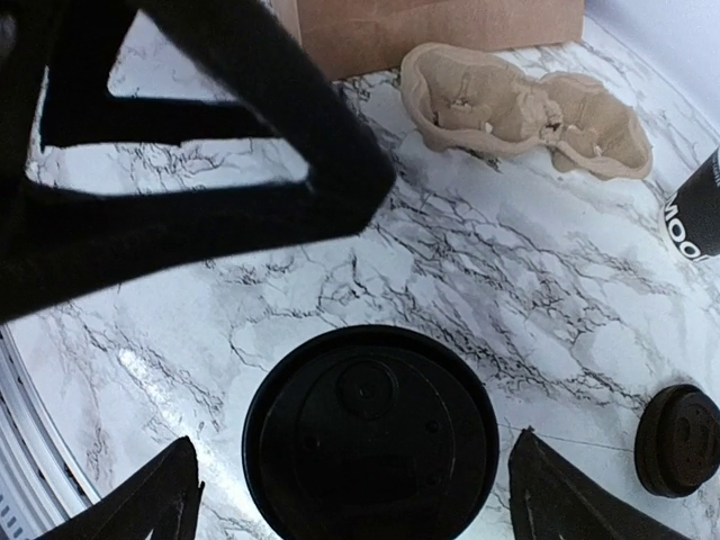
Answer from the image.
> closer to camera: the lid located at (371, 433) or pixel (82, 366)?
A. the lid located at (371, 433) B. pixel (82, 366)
A
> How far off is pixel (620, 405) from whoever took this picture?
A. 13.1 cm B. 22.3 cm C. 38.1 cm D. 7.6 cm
B
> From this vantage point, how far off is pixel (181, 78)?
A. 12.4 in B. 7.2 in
A
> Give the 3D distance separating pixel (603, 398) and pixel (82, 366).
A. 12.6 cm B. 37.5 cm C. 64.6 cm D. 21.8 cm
B
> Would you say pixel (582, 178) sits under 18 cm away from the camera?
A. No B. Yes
A
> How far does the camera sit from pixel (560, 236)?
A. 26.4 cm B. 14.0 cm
A
